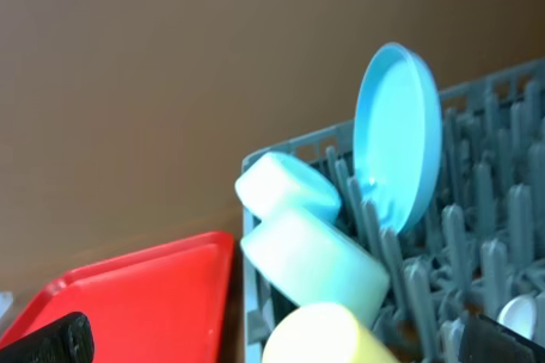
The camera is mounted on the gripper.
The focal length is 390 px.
Question: The cup seen at (x=335, y=358) is how far from the camera?
A. 3.9 inches B. 13.7 inches C. 7.3 inches
Answer: C. 7.3 inches

Question: Move the end effector until it points at the cup seen at (x=335, y=358) — how far in each direction, sideways and vertical?
A. left 1.1 inches and up 3.1 inches B. right 1.1 inches and down 3.1 inches C. right 1.1 inches and up 3.1 inches D. left 1.1 inches and down 3.1 inches
Answer: B. right 1.1 inches and down 3.1 inches

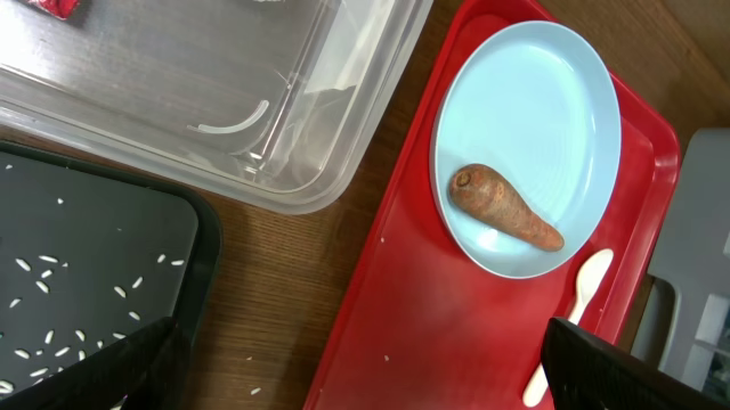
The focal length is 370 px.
Question: The black tray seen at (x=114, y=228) is how far from the camera?
A. 7.2 inches B. 12.7 inches C. 4.1 inches
Answer: A. 7.2 inches

Question: Move the end effector until it points at the light blue plate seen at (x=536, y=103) — how far in each direction, sideways and vertical?
A. right 5.2 inches and up 0.7 inches B. left 5.2 inches and up 0.7 inches
Answer: A. right 5.2 inches and up 0.7 inches

